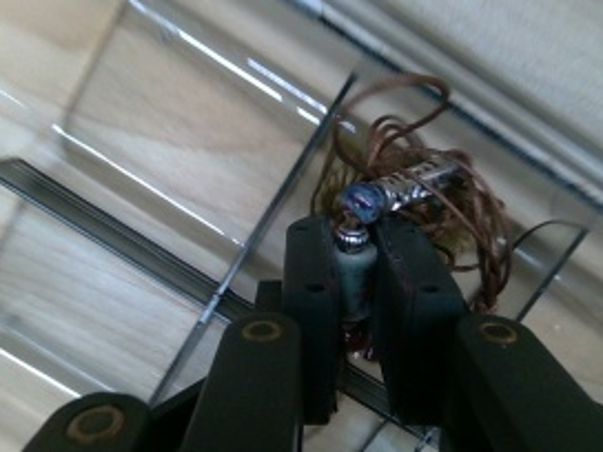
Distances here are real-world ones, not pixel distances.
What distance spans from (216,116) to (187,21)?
2.4 centimetres

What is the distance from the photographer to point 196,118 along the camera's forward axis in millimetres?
125

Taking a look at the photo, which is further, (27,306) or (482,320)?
(27,306)

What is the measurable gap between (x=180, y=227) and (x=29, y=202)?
41 millimetres

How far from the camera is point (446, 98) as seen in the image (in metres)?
0.122

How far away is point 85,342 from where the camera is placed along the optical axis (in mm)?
138

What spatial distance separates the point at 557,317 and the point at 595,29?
75 mm

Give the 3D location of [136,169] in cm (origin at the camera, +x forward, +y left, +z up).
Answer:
(12.8, 4.3, 1.5)

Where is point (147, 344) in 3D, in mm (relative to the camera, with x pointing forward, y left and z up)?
(137, 44, -34)

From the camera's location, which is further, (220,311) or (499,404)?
(220,311)

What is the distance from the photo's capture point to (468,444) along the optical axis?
6.7cm

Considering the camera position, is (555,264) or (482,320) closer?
(482,320)

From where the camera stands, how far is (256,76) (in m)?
0.122

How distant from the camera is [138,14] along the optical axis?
12.1 cm

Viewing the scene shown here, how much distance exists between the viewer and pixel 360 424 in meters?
0.138

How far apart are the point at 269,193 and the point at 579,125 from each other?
0.082 meters

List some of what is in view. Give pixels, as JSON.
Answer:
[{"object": "blue bead", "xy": [358, 200]}, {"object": "silvery patterned tube", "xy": [420, 180]}, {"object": "clear dividers", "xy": [287, 182]}]

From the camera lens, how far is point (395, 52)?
120mm
